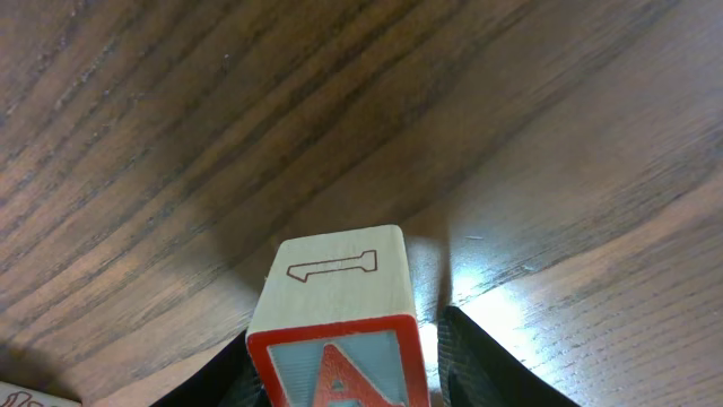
Q: how far are the fingertips from the cube at pixel [332, 335], in centimetres? Round it. Answer: Approximately 3 centimetres.
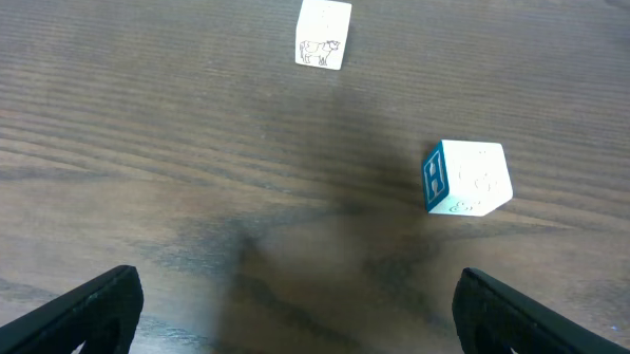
Q: how far are the fingertips from the cow drawing, in centimetres? Round it. Answer: Approximately 16 centimetres.
